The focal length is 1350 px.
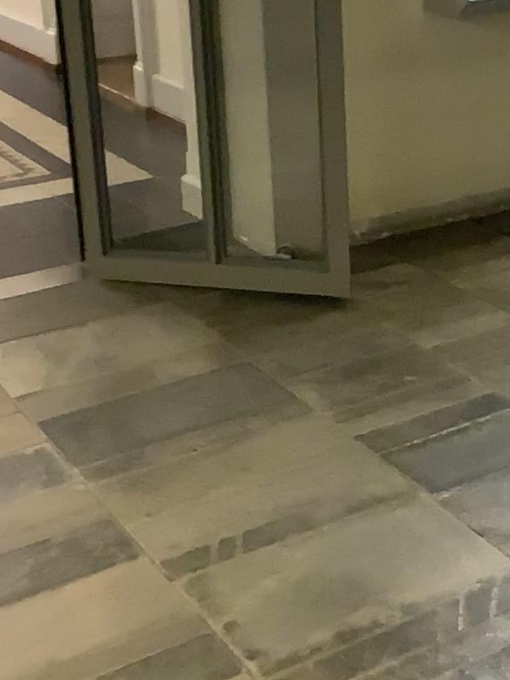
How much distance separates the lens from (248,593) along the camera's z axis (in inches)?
104

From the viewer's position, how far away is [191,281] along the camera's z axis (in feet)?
13.2

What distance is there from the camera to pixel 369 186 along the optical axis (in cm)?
438

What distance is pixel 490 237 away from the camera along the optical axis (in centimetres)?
438

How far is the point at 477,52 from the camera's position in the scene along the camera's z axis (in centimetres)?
441

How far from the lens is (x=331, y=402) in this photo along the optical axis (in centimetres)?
336

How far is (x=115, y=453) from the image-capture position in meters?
3.18

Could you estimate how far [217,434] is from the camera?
3243mm
